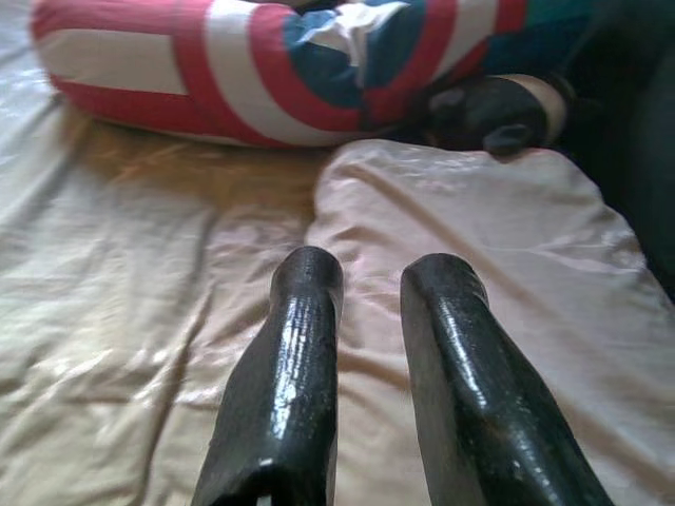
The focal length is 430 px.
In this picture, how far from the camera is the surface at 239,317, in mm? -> 485 mm
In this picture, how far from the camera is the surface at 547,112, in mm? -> 616 mm
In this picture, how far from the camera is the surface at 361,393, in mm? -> 337 mm
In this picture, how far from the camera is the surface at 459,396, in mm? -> 62 mm
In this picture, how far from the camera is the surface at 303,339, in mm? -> 65 mm
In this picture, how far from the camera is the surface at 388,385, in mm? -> 338 mm
